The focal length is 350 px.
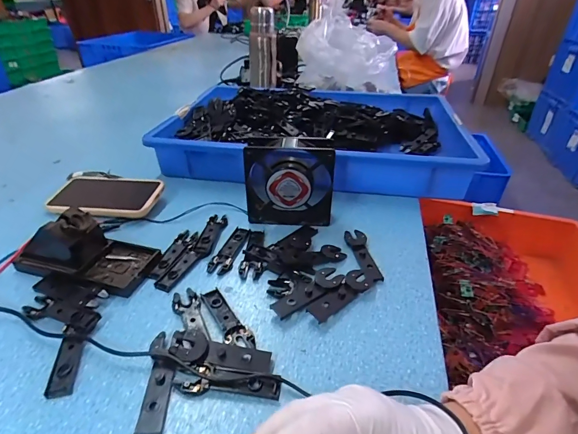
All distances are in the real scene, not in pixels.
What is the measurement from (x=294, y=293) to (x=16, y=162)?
622 mm

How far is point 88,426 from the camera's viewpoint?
0.28 metres

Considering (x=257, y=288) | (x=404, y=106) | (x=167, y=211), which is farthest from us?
(x=404, y=106)

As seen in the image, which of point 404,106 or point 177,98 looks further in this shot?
point 177,98

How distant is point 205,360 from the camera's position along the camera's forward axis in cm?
31.7

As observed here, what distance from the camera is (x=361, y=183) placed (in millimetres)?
571

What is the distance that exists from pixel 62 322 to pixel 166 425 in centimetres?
16.3

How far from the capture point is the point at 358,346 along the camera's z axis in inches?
13.42

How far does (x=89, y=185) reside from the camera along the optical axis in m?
0.56

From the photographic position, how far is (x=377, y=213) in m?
0.55

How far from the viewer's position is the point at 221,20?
7.707 ft

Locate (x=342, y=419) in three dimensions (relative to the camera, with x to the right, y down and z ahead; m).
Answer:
(0.031, 0.119, 0.204)

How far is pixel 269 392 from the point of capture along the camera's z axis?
11.80 inches

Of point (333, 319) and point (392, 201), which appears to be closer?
point (333, 319)

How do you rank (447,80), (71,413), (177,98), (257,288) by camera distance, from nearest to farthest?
(71,413), (257,288), (177,98), (447,80)

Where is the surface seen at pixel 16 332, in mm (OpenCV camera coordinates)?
(-276, 117, 351)

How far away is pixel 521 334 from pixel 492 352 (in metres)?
0.11

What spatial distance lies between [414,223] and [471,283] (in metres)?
0.32

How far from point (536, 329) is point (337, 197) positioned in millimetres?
516

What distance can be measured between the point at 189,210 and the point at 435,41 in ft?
5.33

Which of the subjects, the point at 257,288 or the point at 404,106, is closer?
the point at 257,288

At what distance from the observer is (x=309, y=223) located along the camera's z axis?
50.6 cm

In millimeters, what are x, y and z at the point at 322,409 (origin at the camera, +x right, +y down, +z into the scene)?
(20, 116, 210)
